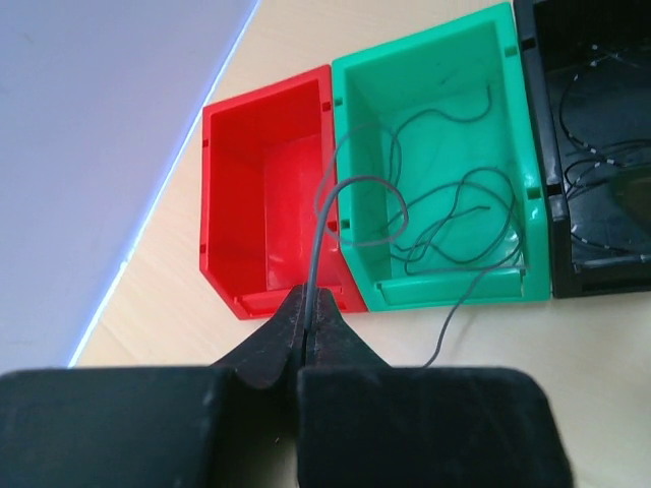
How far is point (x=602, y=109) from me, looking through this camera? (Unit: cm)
Approximately 27.3cm.
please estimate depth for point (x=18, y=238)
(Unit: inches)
Approximately 14.4in.
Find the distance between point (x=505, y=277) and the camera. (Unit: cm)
Approximately 24.7cm.
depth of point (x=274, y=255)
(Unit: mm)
Approximately 372mm.
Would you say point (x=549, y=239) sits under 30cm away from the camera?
Yes.
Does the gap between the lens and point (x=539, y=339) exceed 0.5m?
No.
